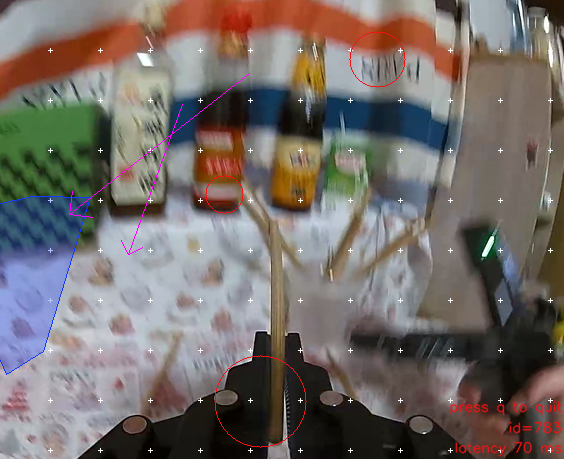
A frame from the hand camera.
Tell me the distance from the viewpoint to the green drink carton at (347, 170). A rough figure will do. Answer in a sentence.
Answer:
The green drink carton at (347, 170) has a depth from the camera of 42 cm.
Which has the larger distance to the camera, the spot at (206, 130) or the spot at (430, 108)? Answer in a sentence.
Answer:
Given the spot at (206, 130) and the spot at (430, 108), the farther one from the lens is the spot at (430, 108).
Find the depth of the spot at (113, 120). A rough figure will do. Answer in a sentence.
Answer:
The distance between the lens and the spot at (113, 120) is 25 cm.
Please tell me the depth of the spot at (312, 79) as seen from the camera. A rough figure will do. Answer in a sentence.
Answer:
Seen from the camera, the spot at (312, 79) lies at a depth of 34 cm.
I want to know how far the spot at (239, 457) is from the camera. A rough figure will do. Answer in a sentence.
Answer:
Looking through the camera, the spot at (239, 457) is about 6 cm away.
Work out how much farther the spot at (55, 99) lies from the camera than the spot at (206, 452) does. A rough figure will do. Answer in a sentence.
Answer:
The camera's distance to the spot at (55, 99) is greater than its distance to the spot at (206, 452) by 22 cm.
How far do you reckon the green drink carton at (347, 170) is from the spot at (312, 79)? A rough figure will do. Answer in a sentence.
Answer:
As the crow flies, the green drink carton at (347, 170) to the spot at (312, 79) is 14 cm.
